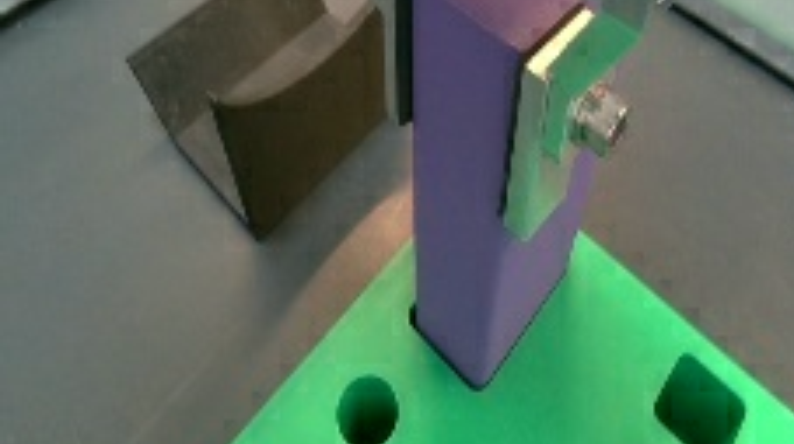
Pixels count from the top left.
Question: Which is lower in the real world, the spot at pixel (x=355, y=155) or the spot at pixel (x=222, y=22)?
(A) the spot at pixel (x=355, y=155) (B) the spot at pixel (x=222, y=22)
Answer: (A)

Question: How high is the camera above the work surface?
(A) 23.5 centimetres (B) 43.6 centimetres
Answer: (A)

